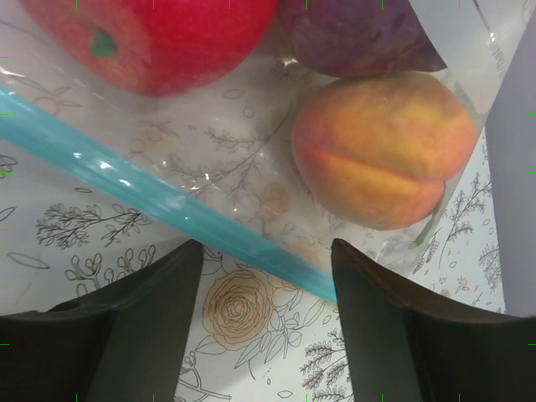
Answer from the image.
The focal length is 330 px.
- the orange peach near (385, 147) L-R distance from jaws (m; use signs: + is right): 0.046
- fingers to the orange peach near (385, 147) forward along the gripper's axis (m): 0.015
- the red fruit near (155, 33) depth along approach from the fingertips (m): 0.006
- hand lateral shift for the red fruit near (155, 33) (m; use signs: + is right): -0.028
